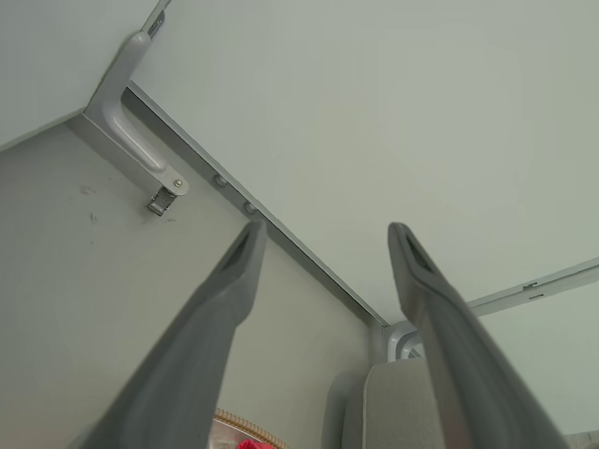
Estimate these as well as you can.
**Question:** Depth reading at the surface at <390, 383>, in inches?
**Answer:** 24.8 in

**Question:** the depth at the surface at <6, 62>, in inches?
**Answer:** 11.0 in

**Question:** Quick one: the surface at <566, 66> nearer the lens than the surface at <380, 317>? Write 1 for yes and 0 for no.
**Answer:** 1

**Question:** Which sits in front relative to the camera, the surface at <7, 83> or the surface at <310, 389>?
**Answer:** The surface at <7, 83>

